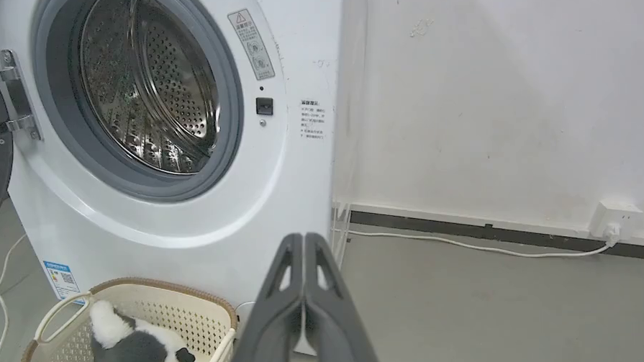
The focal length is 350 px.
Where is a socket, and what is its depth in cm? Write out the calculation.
Pixel: (618, 213)
Opposite edges: (593, 216), (638, 224)
Size in pixels = sqrt((638 - 593)**2 + (224 - 216)**2) = 46 px
True size ~ 10.9 cm
Distance from the camera = focal length * true size / size in pixels = 350 * 10.9 / 46 = 82.9 cm
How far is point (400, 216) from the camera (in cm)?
104.2
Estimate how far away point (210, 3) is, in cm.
41.1
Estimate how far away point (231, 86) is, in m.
0.453
